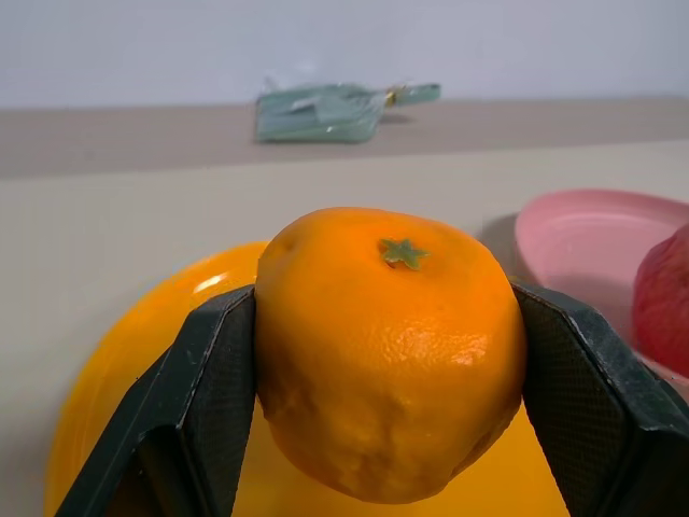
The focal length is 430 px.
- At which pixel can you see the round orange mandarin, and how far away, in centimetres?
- (388, 344), 7.3cm
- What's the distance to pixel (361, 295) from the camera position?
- 7.7cm
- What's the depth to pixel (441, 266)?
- 8.8cm
